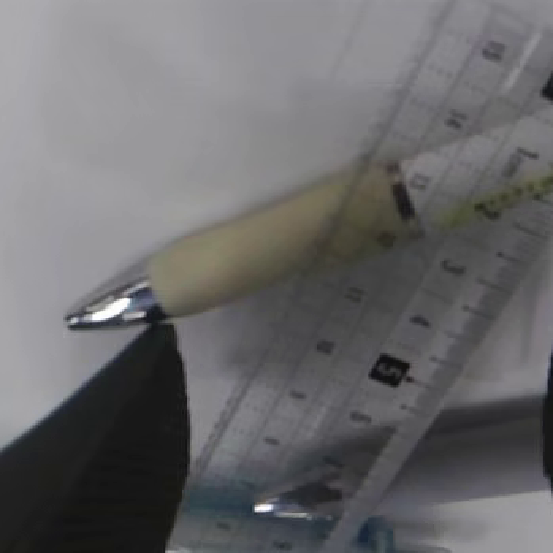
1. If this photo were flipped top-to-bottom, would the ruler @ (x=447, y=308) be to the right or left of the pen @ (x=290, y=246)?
right
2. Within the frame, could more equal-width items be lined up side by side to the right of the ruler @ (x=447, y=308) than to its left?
no
